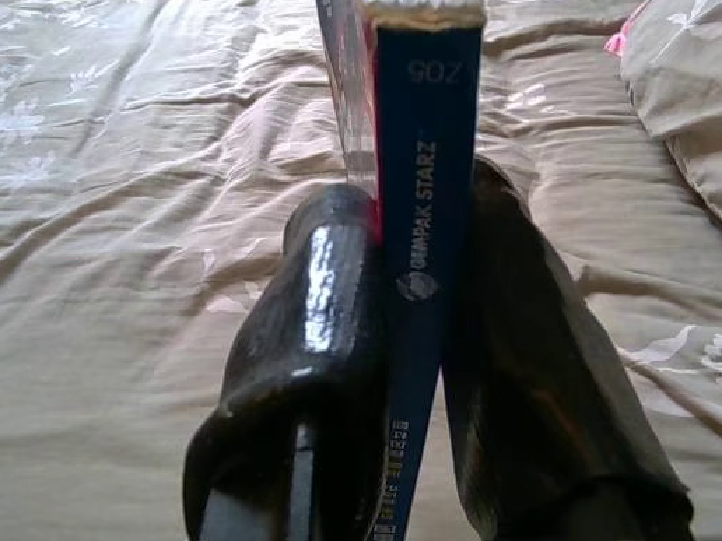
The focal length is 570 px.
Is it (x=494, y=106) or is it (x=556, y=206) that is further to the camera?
(x=494, y=106)

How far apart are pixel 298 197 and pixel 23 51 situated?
50.6cm

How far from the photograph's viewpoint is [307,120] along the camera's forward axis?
1.843 feet

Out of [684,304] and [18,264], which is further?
[18,264]

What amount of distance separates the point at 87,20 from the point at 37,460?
0.656 m

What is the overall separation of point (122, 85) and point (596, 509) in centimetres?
69.8

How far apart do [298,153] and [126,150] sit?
6.93 inches

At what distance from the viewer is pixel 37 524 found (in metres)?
0.316

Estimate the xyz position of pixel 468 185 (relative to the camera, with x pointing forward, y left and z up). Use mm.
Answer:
(63, -12, 10)

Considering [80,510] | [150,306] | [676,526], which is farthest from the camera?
[150,306]

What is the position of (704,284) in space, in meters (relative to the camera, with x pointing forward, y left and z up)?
(0.365, -0.232, -0.010)

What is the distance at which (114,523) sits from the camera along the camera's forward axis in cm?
31.2

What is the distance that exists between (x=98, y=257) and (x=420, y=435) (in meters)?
0.421

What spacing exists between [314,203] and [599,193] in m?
0.425

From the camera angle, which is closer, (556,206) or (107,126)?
(556,206)

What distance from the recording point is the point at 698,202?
1.396 feet

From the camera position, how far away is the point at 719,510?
0.274m

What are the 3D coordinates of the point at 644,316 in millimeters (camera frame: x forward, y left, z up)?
(355, -184, -30)

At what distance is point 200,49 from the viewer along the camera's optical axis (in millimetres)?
687

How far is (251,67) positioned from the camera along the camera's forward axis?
645 millimetres

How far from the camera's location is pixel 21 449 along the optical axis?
13.72 inches

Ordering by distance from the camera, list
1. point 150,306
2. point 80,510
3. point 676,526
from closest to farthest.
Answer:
point 676,526 → point 80,510 → point 150,306

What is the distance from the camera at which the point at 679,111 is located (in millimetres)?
418
